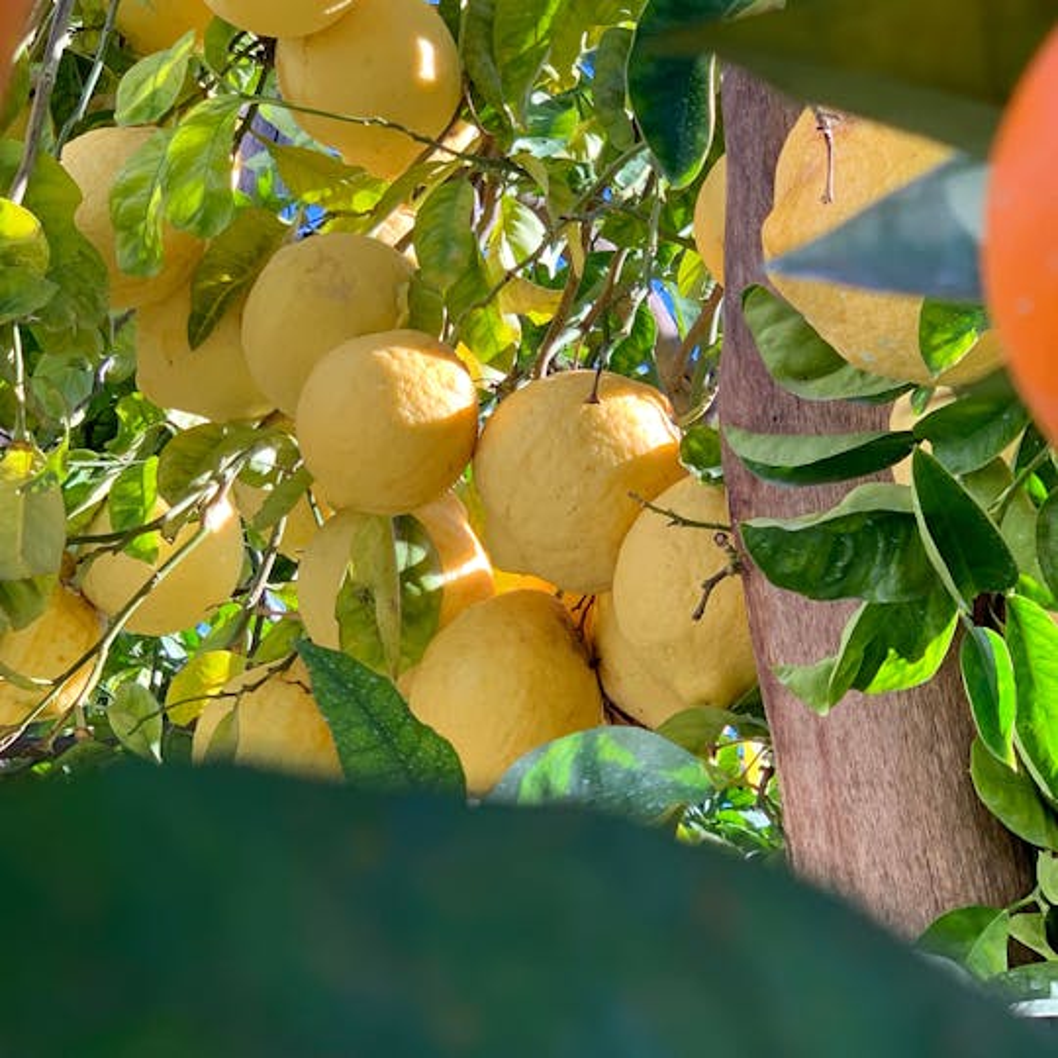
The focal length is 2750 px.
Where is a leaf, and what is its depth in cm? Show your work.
Position in the image: (608, 774)
Opposite edges: (504, 776), (708, 774)
Size in the image = sqrt((708 - 504)^2 + (776 - 774)^2) = 204 px
Actual size ≈ 7.1 cm
Distance = focal length * actual size / size in the image = 2750 * 7.1 / 204 = 95.7 cm
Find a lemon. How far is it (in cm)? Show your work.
Position in the image: (814, 218)
Opposite edges: (810, 110), (904, 381)
Size in the image = sqrt((904 - 810)^2 + (381 - 110)^2) = 287 px
Actual size ≈ 13.1 cm
Distance = focal length * actual size / size in the image = 2750 * 13.1 / 287 = 125.5 cm
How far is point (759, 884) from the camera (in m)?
0.574
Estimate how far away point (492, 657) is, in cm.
169.5
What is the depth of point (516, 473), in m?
1.713
